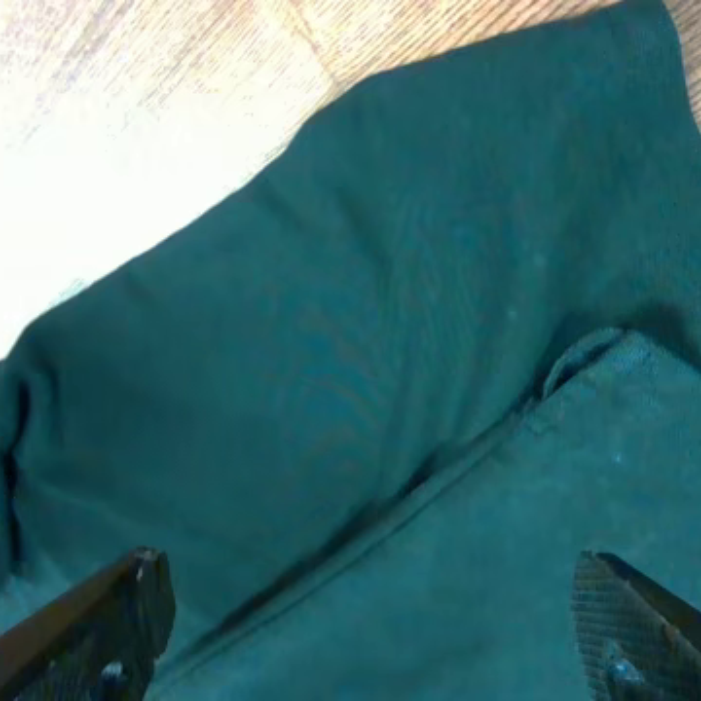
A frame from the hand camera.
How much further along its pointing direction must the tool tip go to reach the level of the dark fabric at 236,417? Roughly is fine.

182 mm ahead.

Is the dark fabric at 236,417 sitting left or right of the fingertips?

Left, no doubt.

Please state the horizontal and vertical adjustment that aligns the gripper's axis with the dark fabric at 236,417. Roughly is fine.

Shift 64 mm to the left and 80 mm down.

